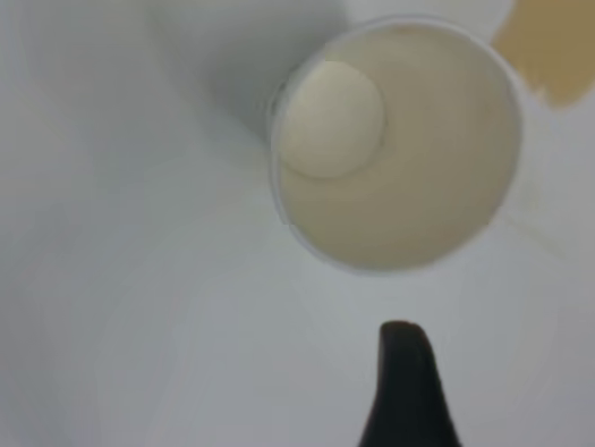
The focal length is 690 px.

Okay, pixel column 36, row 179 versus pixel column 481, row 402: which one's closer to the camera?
pixel column 36, row 179

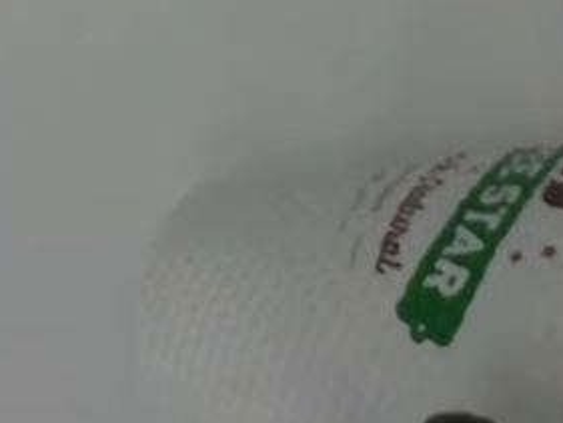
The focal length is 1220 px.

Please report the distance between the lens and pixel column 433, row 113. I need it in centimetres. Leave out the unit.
24.5

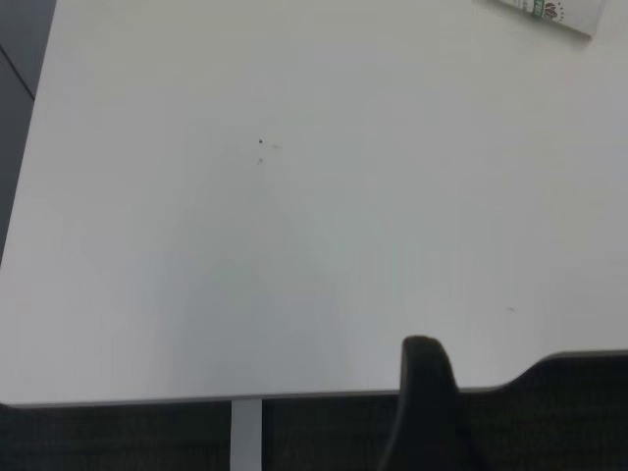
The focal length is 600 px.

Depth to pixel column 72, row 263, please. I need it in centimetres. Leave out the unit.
51.1

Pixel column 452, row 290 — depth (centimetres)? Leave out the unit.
49.3

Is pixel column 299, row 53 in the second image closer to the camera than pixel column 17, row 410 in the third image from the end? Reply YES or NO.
YES

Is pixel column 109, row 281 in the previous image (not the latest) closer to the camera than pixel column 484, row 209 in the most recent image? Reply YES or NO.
YES

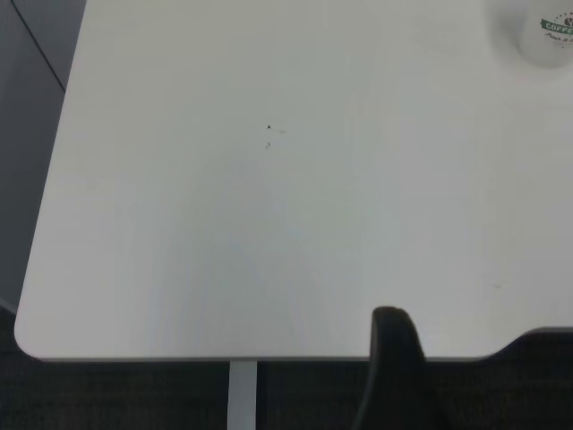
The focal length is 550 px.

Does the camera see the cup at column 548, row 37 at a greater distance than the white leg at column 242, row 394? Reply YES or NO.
NO

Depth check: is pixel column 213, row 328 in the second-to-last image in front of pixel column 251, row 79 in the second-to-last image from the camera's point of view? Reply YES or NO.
YES

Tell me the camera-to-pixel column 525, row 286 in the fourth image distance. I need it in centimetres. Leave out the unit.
47.9

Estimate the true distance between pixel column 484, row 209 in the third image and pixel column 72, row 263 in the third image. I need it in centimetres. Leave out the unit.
35.5

